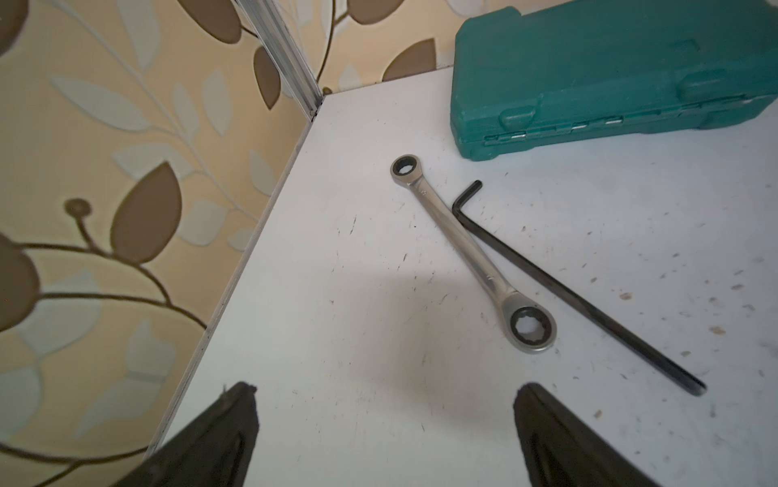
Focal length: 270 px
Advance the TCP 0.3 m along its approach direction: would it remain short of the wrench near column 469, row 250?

no

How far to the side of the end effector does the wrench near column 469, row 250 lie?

7.1 cm right

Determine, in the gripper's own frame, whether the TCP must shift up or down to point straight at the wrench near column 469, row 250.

down

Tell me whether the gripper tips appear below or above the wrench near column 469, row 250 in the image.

below

